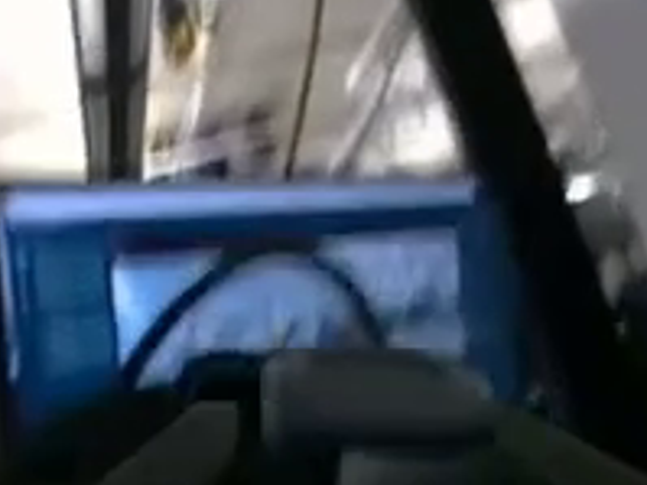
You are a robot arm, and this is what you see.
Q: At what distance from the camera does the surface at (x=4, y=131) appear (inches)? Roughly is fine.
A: 155 inches
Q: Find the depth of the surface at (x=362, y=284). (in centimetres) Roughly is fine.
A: 101 centimetres
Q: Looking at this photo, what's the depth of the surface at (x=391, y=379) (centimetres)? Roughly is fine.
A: 10 centimetres
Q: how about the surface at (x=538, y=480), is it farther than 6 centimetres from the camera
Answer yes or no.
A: yes
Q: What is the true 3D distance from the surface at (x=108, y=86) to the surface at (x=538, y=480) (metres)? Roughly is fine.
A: 3.07 metres
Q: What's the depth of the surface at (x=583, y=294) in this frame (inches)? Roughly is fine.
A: 20 inches
